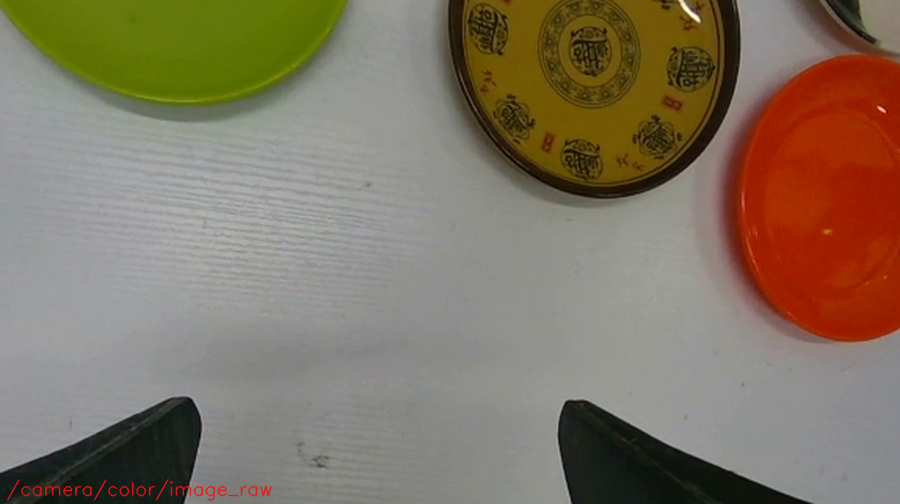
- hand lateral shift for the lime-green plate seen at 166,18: left by 0.094 metres
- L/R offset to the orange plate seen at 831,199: right by 0.241 metres
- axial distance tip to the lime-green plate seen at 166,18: 0.185 metres
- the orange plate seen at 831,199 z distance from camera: 0.333 metres
